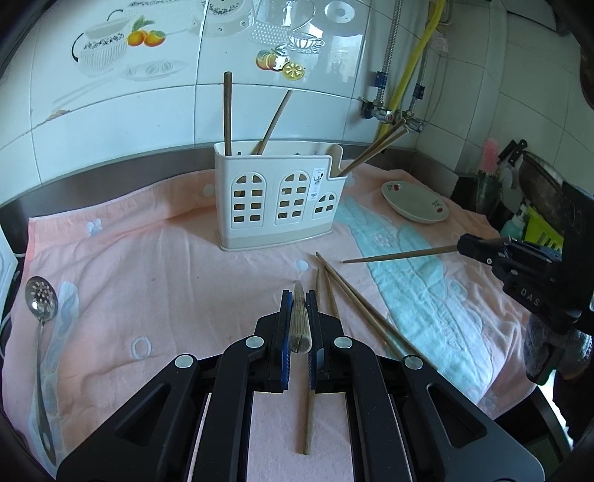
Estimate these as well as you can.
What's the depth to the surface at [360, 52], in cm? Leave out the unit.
36.0

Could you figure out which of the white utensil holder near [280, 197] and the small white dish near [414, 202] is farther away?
small white dish

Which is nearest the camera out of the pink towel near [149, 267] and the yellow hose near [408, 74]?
pink towel

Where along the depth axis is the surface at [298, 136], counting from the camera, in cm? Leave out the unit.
44.1

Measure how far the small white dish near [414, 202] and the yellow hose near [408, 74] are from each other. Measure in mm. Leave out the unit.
334

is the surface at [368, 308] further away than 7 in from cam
Yes

